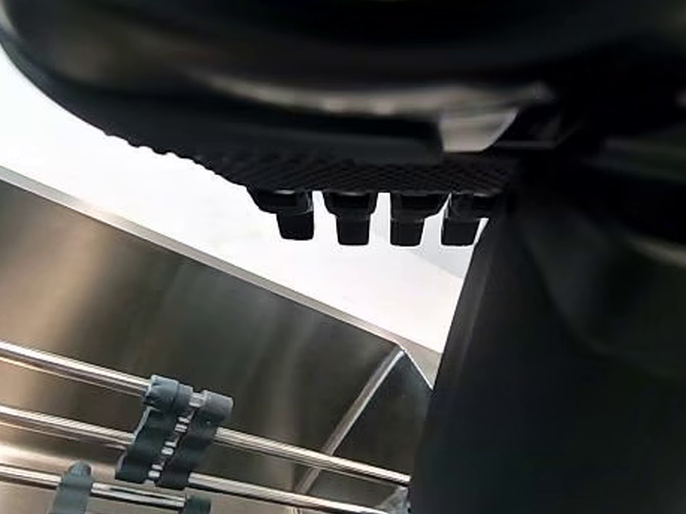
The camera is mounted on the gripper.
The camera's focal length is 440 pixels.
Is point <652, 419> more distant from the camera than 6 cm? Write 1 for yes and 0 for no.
0
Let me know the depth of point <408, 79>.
Its depth is about 4.7 cm.
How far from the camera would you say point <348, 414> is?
40.7 cm or so.
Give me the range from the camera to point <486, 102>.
It's roughly 4.9 cm from the lens.
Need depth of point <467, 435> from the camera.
About 5.8 cm.
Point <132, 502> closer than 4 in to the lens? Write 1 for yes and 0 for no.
0
